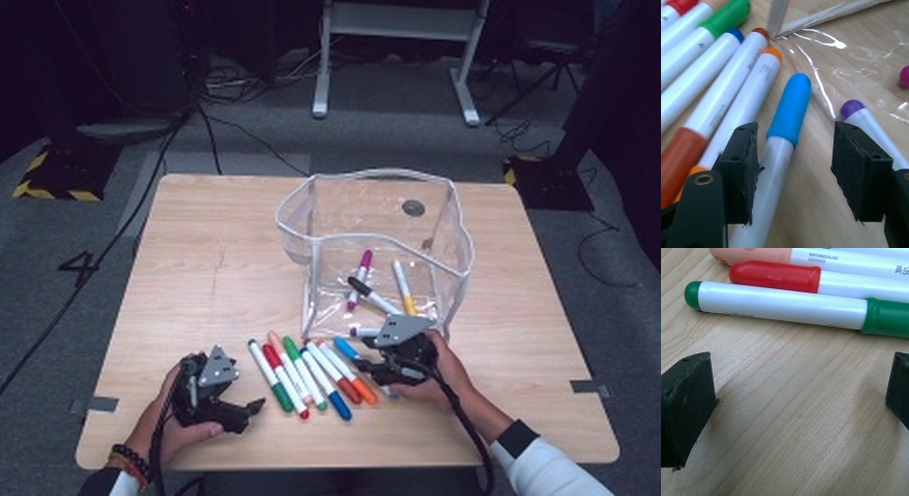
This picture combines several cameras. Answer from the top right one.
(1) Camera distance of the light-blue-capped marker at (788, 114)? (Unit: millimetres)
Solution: approx. 118 millimeters
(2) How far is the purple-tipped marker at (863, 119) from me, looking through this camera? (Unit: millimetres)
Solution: approx. 124 millimeters
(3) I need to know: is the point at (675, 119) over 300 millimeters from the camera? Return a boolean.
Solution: false
